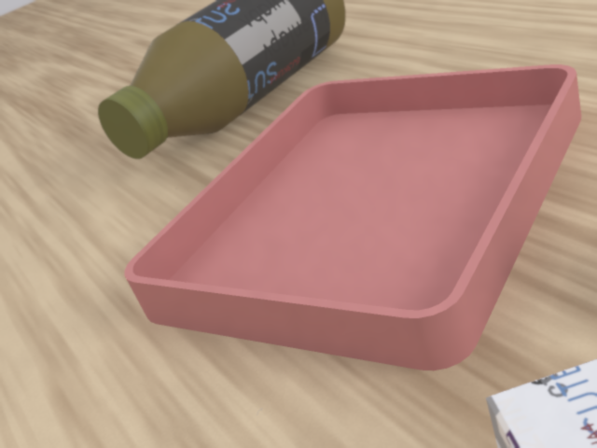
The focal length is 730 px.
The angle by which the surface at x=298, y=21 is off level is 79°.
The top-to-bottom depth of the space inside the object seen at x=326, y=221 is 1.5 cm.
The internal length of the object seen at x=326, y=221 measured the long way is 13.3 cm.
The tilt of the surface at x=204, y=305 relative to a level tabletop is 90°.
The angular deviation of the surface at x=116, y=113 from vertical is 0°.
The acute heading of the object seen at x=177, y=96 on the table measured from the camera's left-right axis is 52°.
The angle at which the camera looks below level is 30°.
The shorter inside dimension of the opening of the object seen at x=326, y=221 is 10.9 cm.
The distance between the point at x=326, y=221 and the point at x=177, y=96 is 11.0 cm.
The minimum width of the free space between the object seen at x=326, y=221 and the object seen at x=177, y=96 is 3.6 cm.
